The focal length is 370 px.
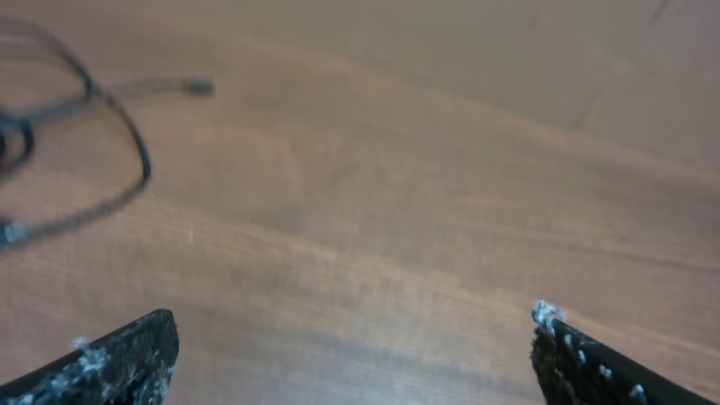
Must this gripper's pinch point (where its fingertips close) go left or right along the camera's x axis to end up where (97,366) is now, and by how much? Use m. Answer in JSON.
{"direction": "left", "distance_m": 0.048}

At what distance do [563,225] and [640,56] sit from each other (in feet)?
1.046

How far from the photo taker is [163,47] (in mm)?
447

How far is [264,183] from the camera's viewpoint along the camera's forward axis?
1.015ft

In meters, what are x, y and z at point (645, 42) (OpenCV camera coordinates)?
(0.385, -0.220, 0.491)

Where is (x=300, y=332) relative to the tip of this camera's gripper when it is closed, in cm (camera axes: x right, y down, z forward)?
(-3.5, 4.4, 12.5)

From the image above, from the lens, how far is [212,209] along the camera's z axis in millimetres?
274

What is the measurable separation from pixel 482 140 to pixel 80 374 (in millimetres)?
467

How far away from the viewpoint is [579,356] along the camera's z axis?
0.077 meters

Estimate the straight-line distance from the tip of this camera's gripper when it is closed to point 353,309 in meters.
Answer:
0.149

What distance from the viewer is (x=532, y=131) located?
0.529 meters

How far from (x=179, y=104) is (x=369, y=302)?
27.9 cm

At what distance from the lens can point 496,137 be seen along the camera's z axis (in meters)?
0.482

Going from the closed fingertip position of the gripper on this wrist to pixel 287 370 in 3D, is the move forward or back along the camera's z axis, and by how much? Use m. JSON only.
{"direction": "forward", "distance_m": 0.107}

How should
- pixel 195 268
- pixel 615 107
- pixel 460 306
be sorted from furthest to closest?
pixel 615 107 → pixel 460 306 → pixel 195 268

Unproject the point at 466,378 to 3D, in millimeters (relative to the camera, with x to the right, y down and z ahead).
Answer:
(65, 107, 224)

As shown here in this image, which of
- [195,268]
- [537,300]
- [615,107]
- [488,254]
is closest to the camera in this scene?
[195,268]

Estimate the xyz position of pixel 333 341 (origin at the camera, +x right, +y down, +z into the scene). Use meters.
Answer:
(-0.017, 0.083, 0.221)

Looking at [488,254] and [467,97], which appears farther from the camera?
[467,97]

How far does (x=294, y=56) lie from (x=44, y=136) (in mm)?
322

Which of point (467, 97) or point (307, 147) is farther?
point (467, 97)

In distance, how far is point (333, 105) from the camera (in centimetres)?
44.0

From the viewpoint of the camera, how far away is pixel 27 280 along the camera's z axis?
204mm

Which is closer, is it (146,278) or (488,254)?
(146,278)

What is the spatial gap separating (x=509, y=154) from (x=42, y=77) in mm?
504

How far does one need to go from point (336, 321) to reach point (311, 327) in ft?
0.057

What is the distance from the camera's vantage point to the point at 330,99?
1.480 feet
